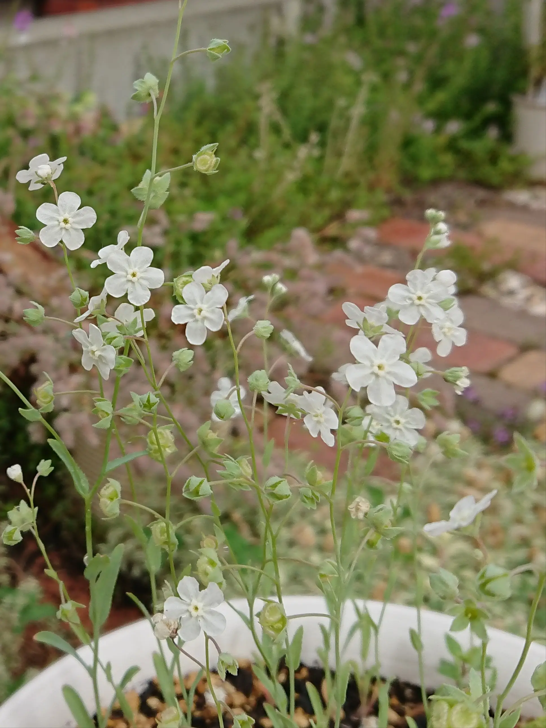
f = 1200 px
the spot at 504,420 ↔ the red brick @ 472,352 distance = 0.25 metres
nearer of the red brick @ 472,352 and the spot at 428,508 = The spot at 428,508
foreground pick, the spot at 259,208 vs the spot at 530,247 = The spot at 259,208
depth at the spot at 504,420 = 1.83 metres
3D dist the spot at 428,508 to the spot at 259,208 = 0.75 metres
